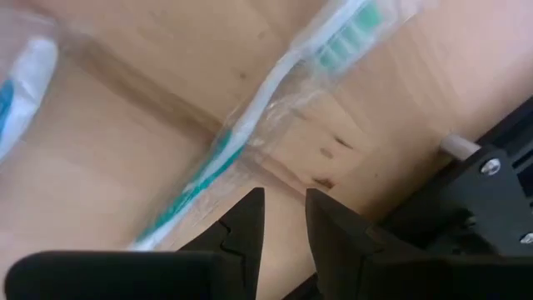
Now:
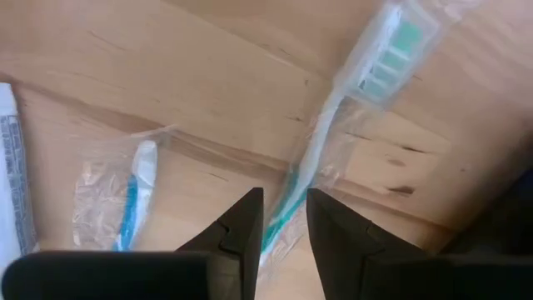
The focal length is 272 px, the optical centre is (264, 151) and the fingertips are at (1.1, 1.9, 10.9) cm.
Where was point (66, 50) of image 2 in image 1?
out of view
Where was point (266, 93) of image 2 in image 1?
[215, 33]
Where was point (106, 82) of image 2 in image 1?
out of view
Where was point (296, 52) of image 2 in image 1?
out of view
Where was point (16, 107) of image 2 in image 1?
out of view
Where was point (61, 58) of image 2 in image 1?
out of view
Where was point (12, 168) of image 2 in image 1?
out of view
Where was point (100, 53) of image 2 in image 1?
out of view
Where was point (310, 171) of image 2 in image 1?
[241, 139]
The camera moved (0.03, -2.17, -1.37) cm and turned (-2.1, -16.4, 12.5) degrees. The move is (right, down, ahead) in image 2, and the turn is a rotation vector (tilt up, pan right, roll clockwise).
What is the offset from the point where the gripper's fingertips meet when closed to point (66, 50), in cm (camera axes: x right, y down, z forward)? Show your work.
In image 1: out of view, so can't triangulate
Depth ~ 9.8 cm
Right of the camera = (x - centre x) * depth / focal length = (66 - 264) * 9.8 / 272 = -7.1 cm
Down from the camera = (y - centre y) * depth / focal length = (50 - 151) * 9.8 / 272 = -3.6 cm
Offset = (right, down, depth) - fingertips = (-7.1, -3.6, 9.8) - (1.1, 1.9, 10.9) = (-8.2, -5.5, -1.1) cm
Between the fingers? no
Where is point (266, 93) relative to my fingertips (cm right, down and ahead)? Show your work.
In image 1: (215, 33)
Lens distortion: small
Corrected for the turn = (215, 33) rotated by (2.1, 16.4, -12.5) degrees = (267, 29)
Parallax in y = 29 - 93 = -64 px
Pixels from centre = 29 - 151 = -122 px
Depth = (focal length * move down - pixels from centre * move ahead) / parallax = (272 * (-2.17) - (-122) * (-1.37)) / (-64) = (-590.24 - 167.14) / (-64) = -757.38 / (-64) = 11.8 cm
Right of the camera = (x - centre x) * depth / focal length = (266 - 264) * 11.8 / 272 = 0.1 cm
Down from the camera = (y - centre y) * depth / focal length = (93 - 151) * 11.8 / 272 = -2.5 cm
Offset = (right, down, depth) - fingertips = (0.1, -2.5, 11.8) - (1.1, 1.9, 10.9) = (-1.0, -4.4, 0.9) cm
Between the fingers? no
